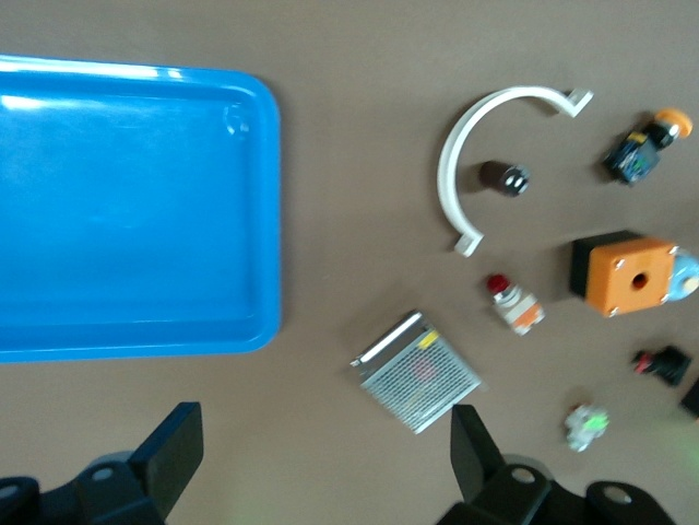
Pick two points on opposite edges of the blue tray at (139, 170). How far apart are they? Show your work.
True size ≈ 26.4 cm
Opposite edges: (140, 66), (140, 356)
Size in pixels = 356 - 66 = 290 px
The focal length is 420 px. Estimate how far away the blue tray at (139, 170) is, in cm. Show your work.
Depth = focal length × true size / size in pixels = 420 × 26.4 / 290 = 38.2 cm
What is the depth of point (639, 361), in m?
0.585
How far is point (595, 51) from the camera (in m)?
0.421
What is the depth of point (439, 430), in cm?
56.8
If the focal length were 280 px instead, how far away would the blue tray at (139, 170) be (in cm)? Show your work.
Depth = focal length × true size / size in pixels = 280 × 26.4 / 290 = 25.5 cm
